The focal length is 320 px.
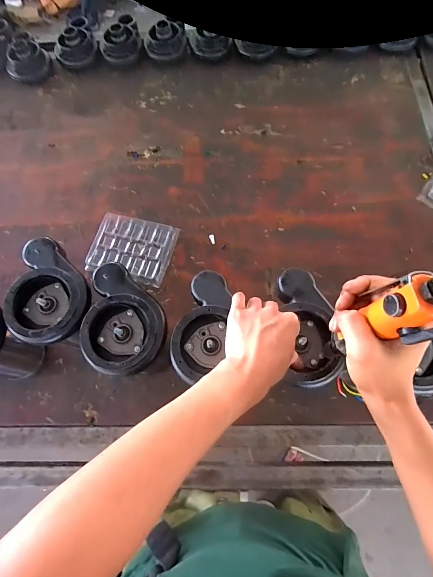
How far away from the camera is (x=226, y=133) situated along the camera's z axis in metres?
0.829

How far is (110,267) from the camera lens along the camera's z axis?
1.620 ft

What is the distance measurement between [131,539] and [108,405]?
15.26 inches

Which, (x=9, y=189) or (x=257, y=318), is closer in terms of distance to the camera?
(x=257, y=318)

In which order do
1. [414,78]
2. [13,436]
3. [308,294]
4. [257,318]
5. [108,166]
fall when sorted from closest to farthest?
[257,318], [308,294], [13,436], [108,166], [414,78]

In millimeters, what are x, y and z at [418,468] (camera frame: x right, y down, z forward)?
(183, 163, 288)

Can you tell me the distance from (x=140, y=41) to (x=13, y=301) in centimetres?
86.7

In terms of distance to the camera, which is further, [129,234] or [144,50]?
[144,50]

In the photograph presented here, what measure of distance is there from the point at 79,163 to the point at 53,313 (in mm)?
499

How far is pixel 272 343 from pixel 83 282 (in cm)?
31.3

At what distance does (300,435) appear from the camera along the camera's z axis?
56.6 centimetres

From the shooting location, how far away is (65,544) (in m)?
0.196

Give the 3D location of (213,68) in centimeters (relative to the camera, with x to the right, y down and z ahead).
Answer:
(-1.0, -67.3, 97.2)

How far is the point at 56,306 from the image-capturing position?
0.497 meters

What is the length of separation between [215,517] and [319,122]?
0.882m

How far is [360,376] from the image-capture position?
30.0 centimetres

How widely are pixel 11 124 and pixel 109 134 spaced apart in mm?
273

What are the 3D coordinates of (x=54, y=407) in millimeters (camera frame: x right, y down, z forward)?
(-319, 233, 624)

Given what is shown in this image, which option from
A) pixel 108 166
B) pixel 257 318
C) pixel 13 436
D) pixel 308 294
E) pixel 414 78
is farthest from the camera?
pixel 414 78

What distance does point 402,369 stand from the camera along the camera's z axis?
0.292 metres

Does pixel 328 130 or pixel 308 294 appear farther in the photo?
pixel 328 130

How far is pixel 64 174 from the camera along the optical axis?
83.7 centimetres

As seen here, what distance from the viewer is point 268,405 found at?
1.942 ft
